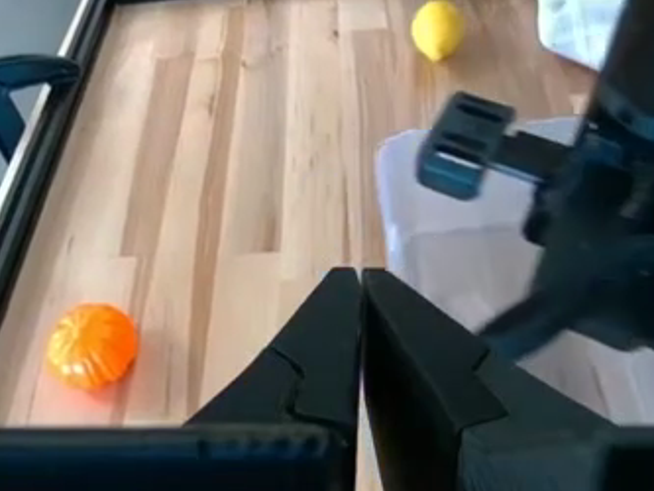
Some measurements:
- Going by the picture alone, is the lemon up or down from the orange at pixel (91, 352)? One word.
- Up
- Is the orange at pixel (91, 352) narrow enough to fit between gripper fingers that open to 7.2 centimeters? (yes/no)
- Yes
- Which horizontal direction does the orange at pixel (91, 352) take toward the lemon in this image, right or left?
- Right
- At a 2 centimeters opening, is the lemon narrow enough for the gripper fingers? (yes/no)
- No
